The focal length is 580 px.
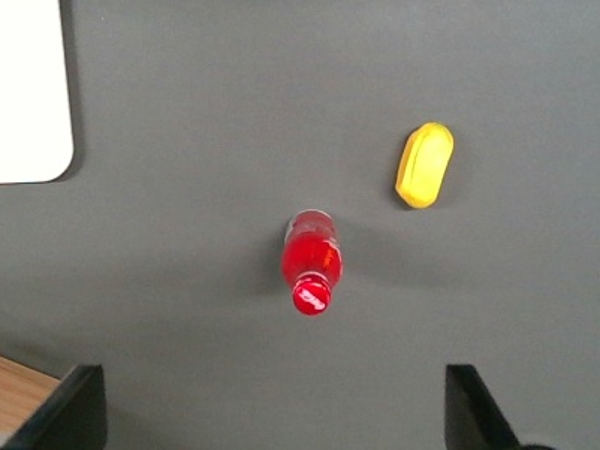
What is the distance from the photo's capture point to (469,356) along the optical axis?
63.5cm

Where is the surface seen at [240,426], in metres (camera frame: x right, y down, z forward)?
(-0.066, 0.221, 0.653)

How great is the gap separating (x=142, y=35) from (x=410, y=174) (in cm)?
29.6

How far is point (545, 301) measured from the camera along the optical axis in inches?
24.44

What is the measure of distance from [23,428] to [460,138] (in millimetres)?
529

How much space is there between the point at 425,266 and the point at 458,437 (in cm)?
49.2

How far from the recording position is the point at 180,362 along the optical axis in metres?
0.635

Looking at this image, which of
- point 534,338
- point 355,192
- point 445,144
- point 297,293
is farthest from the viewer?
point 534,338

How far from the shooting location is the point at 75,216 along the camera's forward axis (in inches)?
23.53

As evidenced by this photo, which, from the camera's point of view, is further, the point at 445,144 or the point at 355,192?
the point at 355,192

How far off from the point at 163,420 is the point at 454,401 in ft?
1.874

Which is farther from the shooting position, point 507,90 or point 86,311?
point 86,311

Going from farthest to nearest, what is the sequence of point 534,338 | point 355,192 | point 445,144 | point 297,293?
point 534,338 → point 355,192 → point 445,144 → point 297,293

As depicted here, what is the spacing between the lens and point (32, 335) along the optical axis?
24.71 inches

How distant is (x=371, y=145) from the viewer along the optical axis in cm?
58.2

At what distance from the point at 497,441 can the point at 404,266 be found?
0.509 m

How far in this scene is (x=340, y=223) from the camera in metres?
0.600

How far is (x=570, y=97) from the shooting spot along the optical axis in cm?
57.1

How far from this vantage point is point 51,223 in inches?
23.60

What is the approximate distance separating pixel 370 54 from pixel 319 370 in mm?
338

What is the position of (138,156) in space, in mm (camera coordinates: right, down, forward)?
(-164, -71, 584)

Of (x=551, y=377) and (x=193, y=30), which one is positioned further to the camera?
(x=551, y=377)

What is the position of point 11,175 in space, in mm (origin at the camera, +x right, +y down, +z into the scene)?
(-295, -51, 587)
